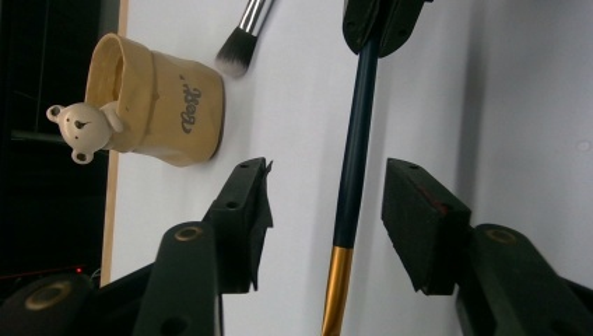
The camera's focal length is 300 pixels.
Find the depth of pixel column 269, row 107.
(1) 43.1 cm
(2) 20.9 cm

(2) 20.9 cm

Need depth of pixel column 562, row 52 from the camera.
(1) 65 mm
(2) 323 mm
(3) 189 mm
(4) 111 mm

(4) 111 mm

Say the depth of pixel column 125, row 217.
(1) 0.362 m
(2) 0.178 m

(1) 0.362 m

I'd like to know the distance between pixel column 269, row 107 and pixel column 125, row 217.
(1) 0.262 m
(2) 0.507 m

(1) 0.262 m

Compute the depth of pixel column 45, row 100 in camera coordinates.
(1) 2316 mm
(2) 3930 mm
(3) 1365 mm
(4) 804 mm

(3) 1365 mm

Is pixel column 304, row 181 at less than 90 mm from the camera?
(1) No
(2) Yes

(1) No

